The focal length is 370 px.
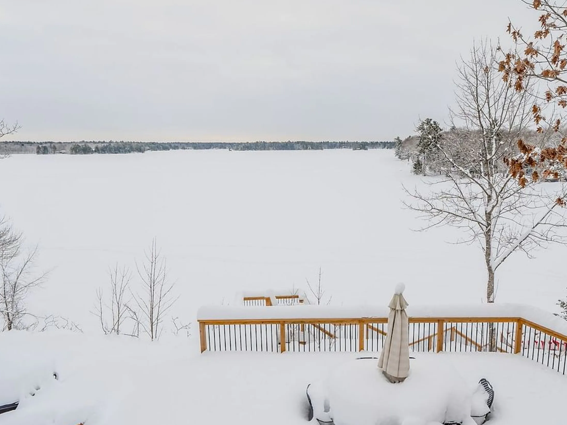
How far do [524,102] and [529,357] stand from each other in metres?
6.44

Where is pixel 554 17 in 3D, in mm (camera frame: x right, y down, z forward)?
(3327, -2380, 4019)

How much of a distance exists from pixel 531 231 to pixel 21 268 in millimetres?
21425

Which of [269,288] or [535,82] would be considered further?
[269,288]

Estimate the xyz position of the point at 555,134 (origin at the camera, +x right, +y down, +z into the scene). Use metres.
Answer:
(6.57, -1.87, 7.95)

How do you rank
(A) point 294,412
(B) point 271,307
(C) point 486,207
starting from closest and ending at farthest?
(A) point 294,412
(B) point 271,307
(C) point 486,207

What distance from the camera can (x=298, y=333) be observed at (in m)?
9.83

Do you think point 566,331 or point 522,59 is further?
point 566,331

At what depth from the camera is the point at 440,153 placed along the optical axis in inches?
702

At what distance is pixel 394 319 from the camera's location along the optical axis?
4927 millimetres

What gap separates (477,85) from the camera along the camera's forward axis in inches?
363

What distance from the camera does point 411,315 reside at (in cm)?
684

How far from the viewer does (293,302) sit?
524 inches

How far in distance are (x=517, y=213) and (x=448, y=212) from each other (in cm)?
318

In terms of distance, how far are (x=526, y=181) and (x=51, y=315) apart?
18.9 m

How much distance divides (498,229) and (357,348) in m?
8.82

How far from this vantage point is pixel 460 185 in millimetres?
11294

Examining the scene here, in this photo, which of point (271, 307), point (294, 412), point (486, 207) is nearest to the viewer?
point (294, 412)

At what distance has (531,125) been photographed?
428 inches

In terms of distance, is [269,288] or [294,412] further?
[269,288]

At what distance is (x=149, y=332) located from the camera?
695 inches

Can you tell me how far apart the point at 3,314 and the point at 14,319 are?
81cm

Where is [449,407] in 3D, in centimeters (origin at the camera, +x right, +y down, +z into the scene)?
(226, 260, 471)
